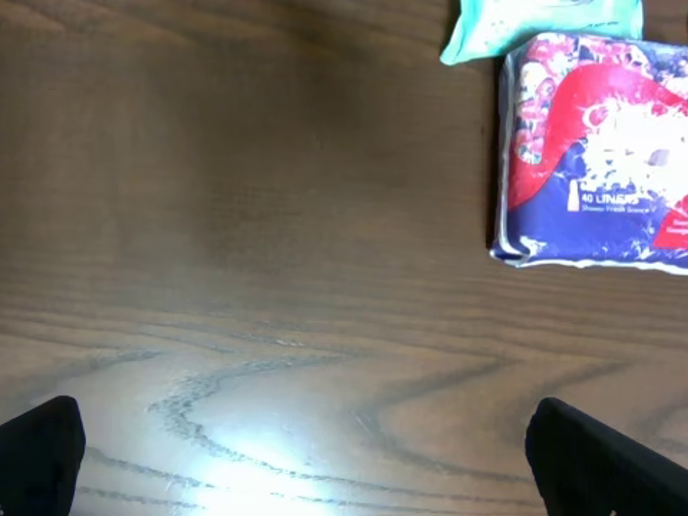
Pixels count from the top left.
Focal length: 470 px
how much to nudge the hand left or right for the packet at (621,179)
Options: left 0.166 m | right 0.166 m
right 0.166 m
What is the remaining forward travel for the fingers to reach the packet at (621,179)?
Options: 0.165 m | 0.324 m
0.165 m
In the wrist-mounted camera's picture, how far above or below the tool's aim does the packet at (621,179) appear?
Up 0.003 m.
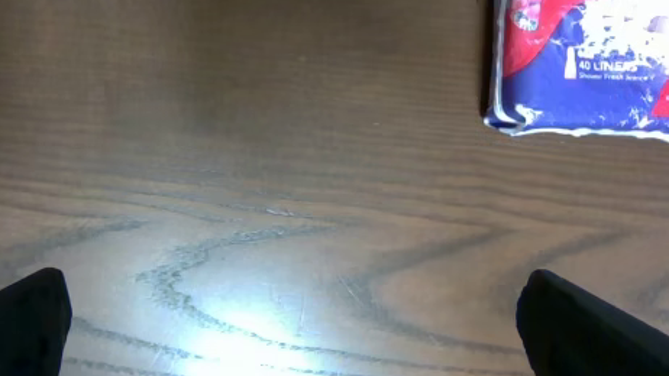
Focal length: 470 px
how much to nudge the hand left or right for the packet at (619,55)
Options: right 0.166 m | left 0.166 m
right 0.166 m
What is the remaining forward travel for the fingers to reach the packet at (619,55)?
Options: 0.296 m | 0.160 m | 0.087 m
0.160 m
